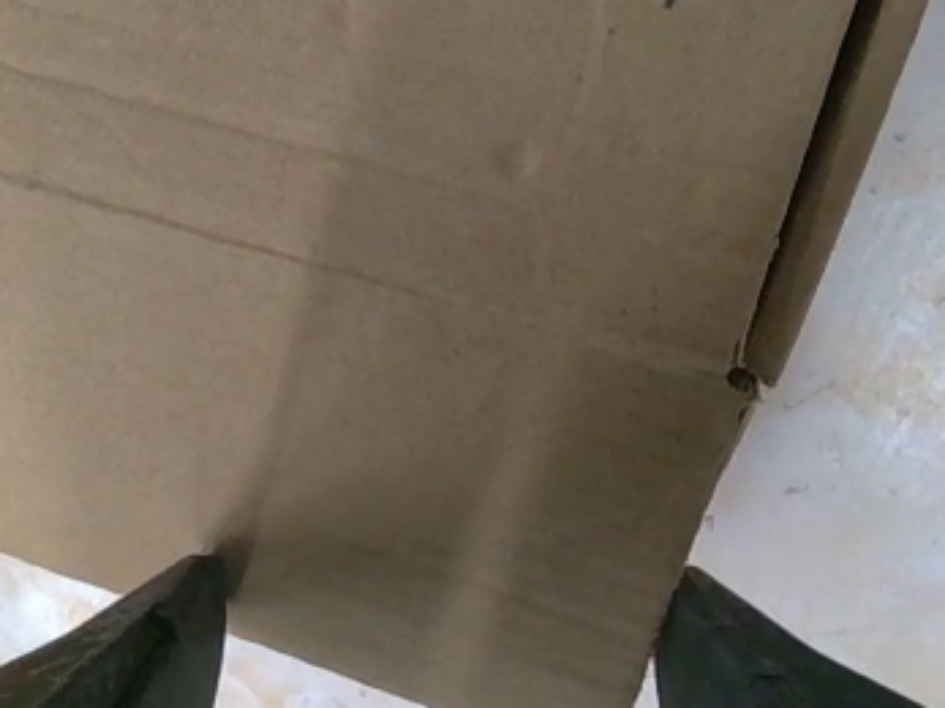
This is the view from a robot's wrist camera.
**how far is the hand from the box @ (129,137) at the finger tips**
Roughly 0.070 m.

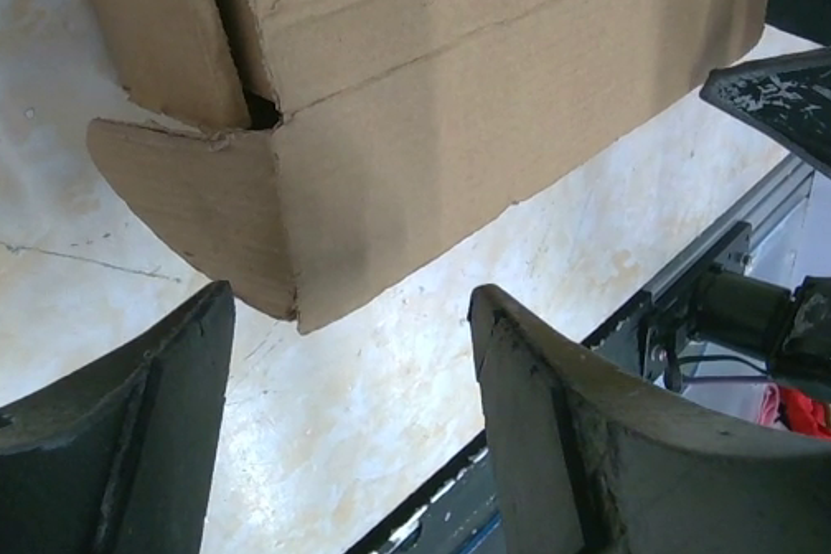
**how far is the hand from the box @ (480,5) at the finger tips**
Roughly 0.075 m.

